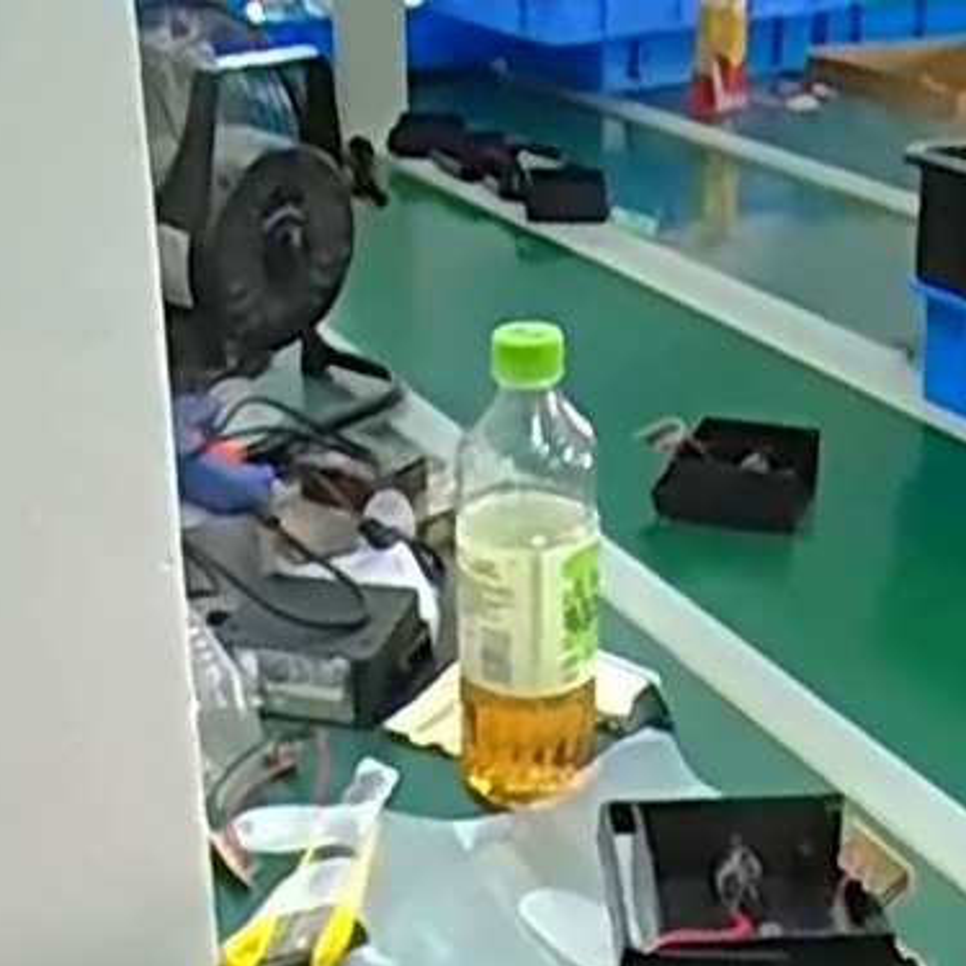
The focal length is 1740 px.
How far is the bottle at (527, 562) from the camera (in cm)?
76.8
